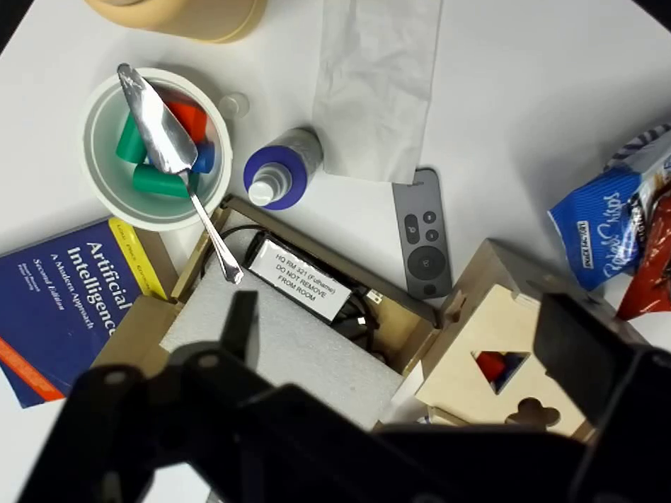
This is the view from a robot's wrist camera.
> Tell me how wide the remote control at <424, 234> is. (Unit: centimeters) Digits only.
4.6
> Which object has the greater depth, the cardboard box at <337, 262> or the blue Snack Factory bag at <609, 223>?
cardboard box
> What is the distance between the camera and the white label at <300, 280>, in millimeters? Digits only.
537
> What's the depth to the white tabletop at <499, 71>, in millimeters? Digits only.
479
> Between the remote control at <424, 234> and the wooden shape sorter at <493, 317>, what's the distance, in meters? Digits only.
0.135
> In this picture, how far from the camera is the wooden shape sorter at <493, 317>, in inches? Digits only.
16.7
